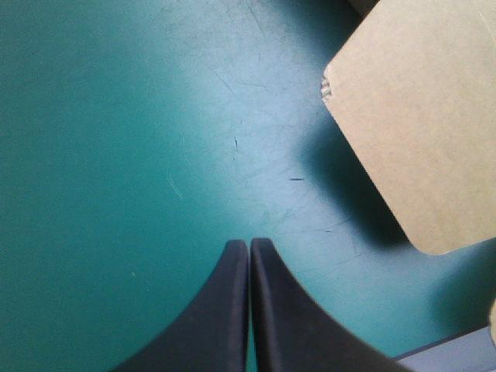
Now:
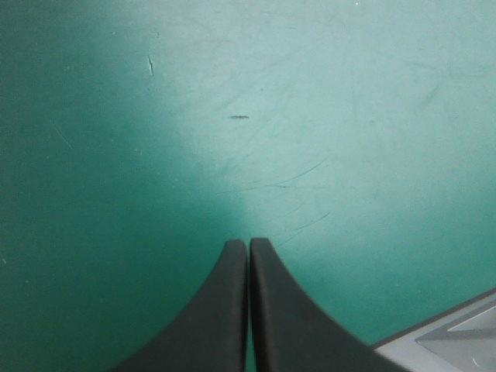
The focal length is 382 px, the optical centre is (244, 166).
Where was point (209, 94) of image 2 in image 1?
[275, 163]
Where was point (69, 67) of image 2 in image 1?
[182, 144]
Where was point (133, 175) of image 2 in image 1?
[221, 218]
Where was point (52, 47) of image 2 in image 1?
[172, 130]
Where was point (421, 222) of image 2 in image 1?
[436, 264]
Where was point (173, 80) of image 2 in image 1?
[251, 152]
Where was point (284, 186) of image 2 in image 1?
[329, 231]
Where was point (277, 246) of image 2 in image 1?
[323, 275]
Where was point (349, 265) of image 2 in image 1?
[378, 294]
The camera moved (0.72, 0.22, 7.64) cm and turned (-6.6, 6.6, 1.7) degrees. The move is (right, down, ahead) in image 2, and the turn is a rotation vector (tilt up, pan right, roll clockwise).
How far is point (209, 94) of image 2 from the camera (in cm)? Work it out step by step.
Match in image 1: (275, 163)
Lens distortion: small
Without the rotation = (275, 163) rotated by (6.6, -6.6, -1.7) degrees = (230, 119)
Shift in y = 119 - 94 = 25 px
Pixels from centre = 119 - 166 = -47 px
Depth = (focal length * move down - pixels from centre * move ahead) / shift = (382 * 0.22 - (-47) * 7.64) / 25 = (84.04 - (-359.08)) / 25 = 443.12 / 25 = 17.7 cm
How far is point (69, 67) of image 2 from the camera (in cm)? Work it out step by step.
Match in image 1: (182, 144)
Lens distortion: small
Without the rotation = (182, 144) rotated by (6.6, -6.6, -1.7) degrees = (133, 101)
Shift in x = 133 - 69 = 64 px
Pixels from centre = 133 - 244 = -111 px
Depth = (focal length * move right - pixels from centre * move ahead) / shift = (382 * 0.72 - (-111) * 7.64) / 64 = (275.04 - (-848.04)) / 64 = 1123.08 / 64 = 17.5 cm
